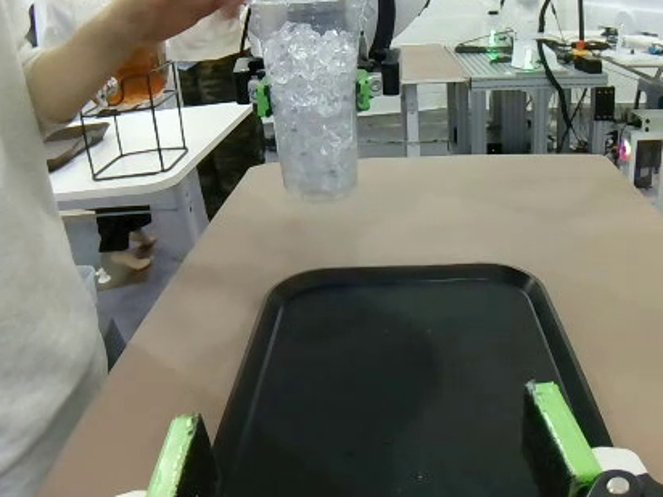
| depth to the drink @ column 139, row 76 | 0.90 metres |
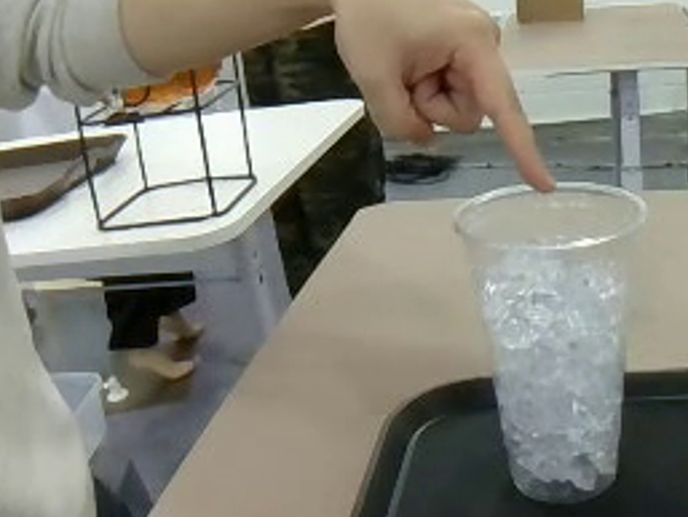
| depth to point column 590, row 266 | 0.42 metres |
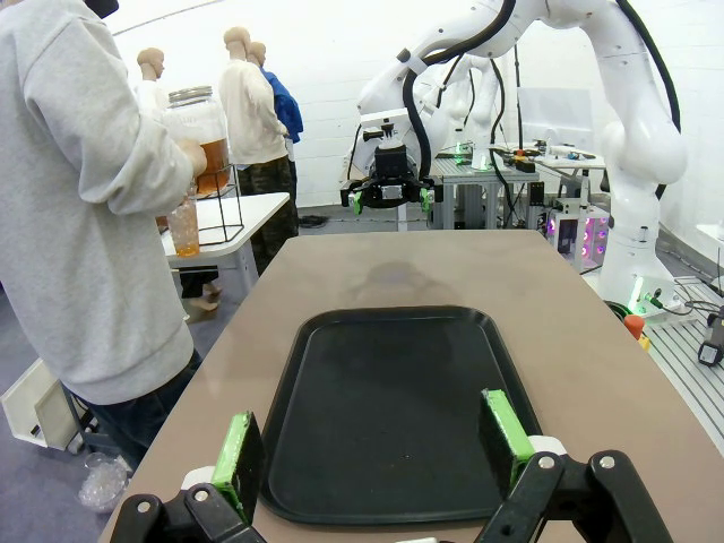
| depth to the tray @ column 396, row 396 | 0.44 metres |
